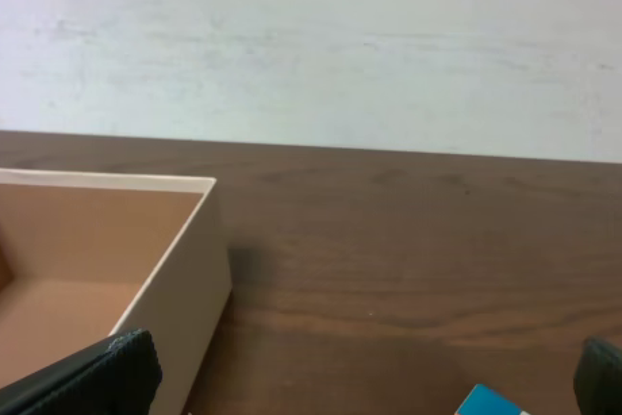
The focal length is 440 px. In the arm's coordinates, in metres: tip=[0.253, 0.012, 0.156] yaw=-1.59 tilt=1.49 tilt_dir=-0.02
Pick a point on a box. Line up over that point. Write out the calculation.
Box: at (80, 257)
Spot straight below the gripper: below the picture
Gap right in the picture ~ -0.222 m
Gap up in the picture ~ 0.212 m
Picture right, in the arm's axes = (cos(yaw), sin(yaw)) = (cos(-1.59), sin(-1.59)) = (-0.019, -1.000)
Picture up, in the arm's axes = (-sin(yaw), cos(yaw)) = (1.000, -0.019)
Move = gap right * picture right + gap up * picture up = -0.222 * (-0.019, -1.000) + 0.212 * (1.000, -0.019) = (0.216, 0.218) m
Goal = tip + move = (0.253, 0.012) + (0.216, 0.218) = (0.469, 0.230) m
Length of the move = sqrt(0.216**2 + 0.218**2) = 0.307 m
Lined up to begin with (within 0.02 m)? 0.307 >= 0.02, so no
